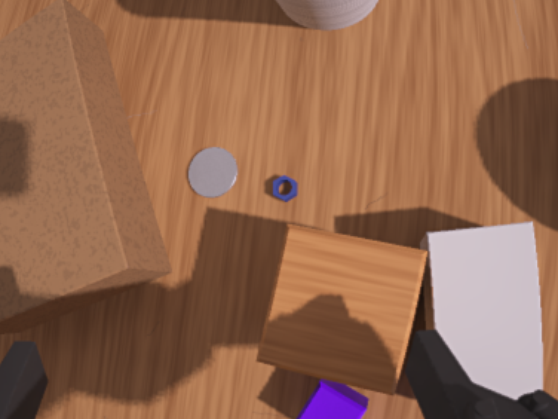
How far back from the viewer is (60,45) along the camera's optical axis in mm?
202

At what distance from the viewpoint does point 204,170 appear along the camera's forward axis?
0.711 feet

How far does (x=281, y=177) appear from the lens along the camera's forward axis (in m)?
0.20

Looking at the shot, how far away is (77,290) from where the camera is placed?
0.594 ft

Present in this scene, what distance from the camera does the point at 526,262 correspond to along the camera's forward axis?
0.484ft

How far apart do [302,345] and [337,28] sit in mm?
144

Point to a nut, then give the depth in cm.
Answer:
[284,180], 20.6 cm

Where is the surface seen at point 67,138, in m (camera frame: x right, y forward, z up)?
(-0.090, 0.191, 0.031)

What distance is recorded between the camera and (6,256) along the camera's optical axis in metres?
0.19

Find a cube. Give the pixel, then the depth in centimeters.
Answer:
(331, 413), 16.9 centimeters

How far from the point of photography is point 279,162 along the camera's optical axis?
0.21 m

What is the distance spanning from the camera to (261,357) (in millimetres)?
153

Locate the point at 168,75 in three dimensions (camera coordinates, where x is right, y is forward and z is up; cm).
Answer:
(-5.5, 23.2, 6.8)

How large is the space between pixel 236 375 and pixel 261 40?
0.15 meters

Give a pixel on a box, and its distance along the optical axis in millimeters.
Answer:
[42,179], 191 millimeters

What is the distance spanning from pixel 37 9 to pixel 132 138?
0.423ft

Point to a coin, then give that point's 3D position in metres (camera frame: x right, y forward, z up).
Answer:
[212, 173], at (-0.030, 0.216, 0.016)

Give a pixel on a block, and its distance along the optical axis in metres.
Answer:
(342, 308), 0.150 metres
